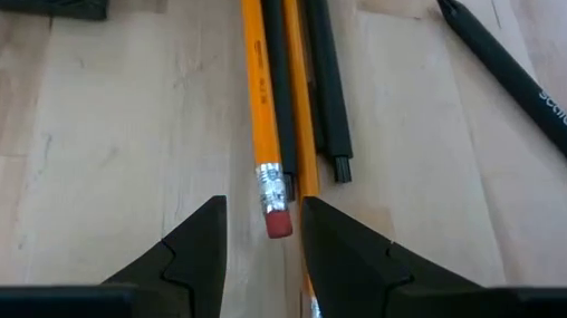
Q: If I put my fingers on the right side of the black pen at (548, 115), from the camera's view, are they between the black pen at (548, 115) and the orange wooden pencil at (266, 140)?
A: No.
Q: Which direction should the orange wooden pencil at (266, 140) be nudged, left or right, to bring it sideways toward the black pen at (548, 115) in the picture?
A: Right.
